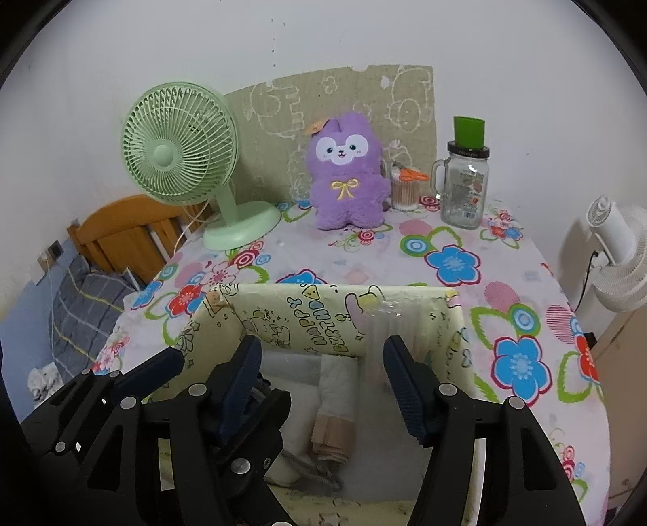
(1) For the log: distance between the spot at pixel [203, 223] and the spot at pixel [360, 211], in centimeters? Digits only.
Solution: 39.7
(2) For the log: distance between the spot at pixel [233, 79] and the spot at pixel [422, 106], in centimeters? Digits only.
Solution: 38.6
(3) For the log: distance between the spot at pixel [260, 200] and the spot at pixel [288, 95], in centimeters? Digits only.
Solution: 26.2
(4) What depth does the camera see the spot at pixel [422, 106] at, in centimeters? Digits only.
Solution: 36.6
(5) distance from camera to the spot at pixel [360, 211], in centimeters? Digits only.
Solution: 39.4
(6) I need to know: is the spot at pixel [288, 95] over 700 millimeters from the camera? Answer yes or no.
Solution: No
